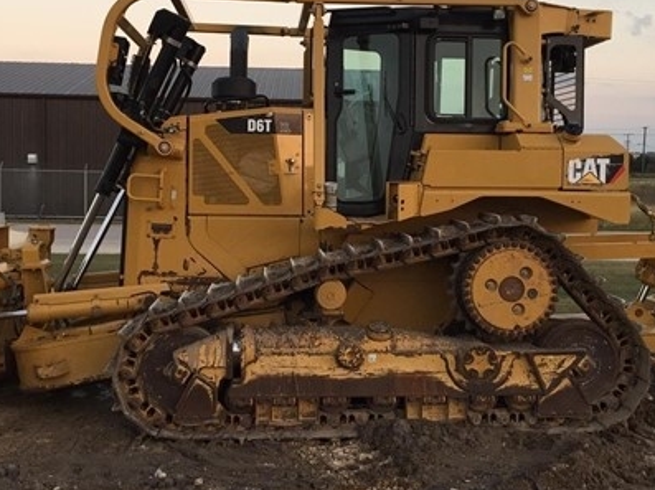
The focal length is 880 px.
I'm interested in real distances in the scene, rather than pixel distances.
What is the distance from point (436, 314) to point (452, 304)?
375 millimetres

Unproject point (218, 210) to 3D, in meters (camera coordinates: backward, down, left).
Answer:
(-7.04, -0.28, 0.87)

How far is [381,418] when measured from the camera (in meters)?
6.40

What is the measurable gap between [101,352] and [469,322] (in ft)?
9.05

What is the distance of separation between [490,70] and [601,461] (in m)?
3.02

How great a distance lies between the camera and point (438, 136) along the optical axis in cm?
685

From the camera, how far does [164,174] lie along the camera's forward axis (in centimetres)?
699

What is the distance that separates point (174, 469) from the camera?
5749 mm

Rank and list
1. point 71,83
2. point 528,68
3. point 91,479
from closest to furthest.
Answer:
1. point 91,479
2. point 528,68
3. point 71,83

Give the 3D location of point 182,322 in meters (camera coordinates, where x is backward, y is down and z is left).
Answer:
(-6.28, 0.55, 1.03)

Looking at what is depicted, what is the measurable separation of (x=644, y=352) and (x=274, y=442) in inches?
110

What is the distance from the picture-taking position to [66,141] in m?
33.5

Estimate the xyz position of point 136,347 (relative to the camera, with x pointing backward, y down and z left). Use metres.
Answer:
(-6.19, 0.71, 1.34)

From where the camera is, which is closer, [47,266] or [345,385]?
[345,385]

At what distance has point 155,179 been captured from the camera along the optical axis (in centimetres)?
697

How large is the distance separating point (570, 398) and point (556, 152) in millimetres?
1807

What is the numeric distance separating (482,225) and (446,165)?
1.71 ft

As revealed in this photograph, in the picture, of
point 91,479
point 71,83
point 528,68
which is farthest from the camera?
point 71,83

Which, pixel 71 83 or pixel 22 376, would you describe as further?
pixel 71 83

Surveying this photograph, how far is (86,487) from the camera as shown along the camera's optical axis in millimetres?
5437

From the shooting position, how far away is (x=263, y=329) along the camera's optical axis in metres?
6.40

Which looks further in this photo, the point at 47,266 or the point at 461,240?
the point at 47,266

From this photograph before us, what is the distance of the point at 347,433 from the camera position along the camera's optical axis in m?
6.29
